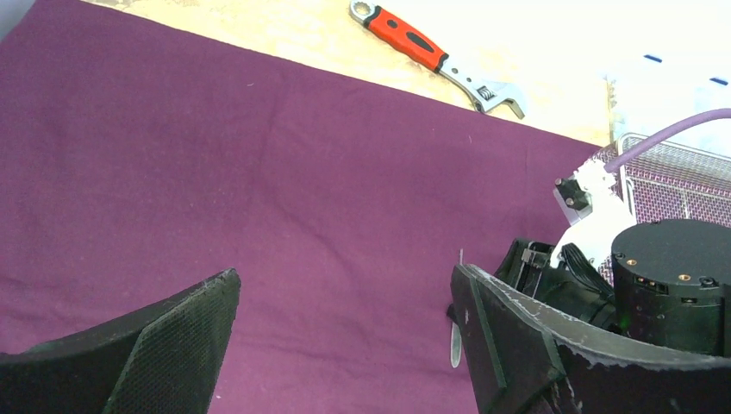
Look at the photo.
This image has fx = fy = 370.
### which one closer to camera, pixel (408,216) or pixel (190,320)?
Pixel (190,320).

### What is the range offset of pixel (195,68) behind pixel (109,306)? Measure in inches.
Around 2.9 in.

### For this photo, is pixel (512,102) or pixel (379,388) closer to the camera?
Pixel (379,388).

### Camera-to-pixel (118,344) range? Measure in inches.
Around 2.9 in.

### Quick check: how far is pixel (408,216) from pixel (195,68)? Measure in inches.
Around 10.7 in.

